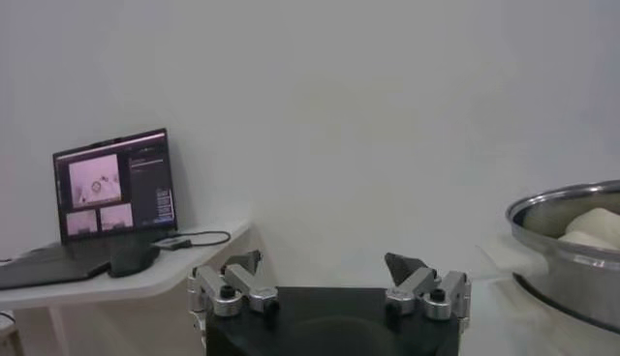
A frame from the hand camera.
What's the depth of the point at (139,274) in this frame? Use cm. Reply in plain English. Roughly 50.6cm from the viewpoint.
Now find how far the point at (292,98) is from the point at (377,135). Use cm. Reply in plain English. They're about 20.9cm apart.
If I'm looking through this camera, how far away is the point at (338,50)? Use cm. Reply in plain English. Roughly 69.0cm.
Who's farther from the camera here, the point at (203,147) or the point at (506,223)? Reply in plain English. The point at (203,147) is further.
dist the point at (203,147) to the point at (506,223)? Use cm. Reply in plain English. About 69.9cm, straight-line.
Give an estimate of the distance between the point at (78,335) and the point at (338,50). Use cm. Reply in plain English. Around 106.2cm, point to point.
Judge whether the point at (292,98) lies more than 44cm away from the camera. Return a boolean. True
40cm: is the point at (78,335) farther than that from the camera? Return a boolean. True
